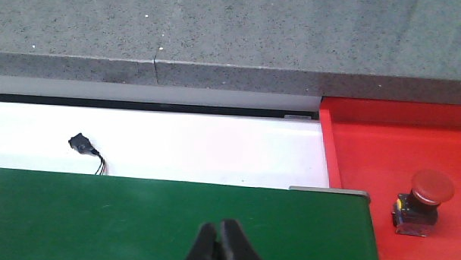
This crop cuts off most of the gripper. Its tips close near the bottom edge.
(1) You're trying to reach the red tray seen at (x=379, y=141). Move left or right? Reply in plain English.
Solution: The side of the gripper that the red tray is on is the right.
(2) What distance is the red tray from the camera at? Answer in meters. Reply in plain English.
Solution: From where the picture was taken, the red tray is about 0.495m away.
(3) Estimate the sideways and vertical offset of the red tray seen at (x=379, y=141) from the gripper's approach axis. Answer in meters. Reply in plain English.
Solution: In the gripper's own frame, pointing the fingers straight at the red tray seen at (x=379, y=141) calls for a shift of 0.215m to the right and 0.094m down.
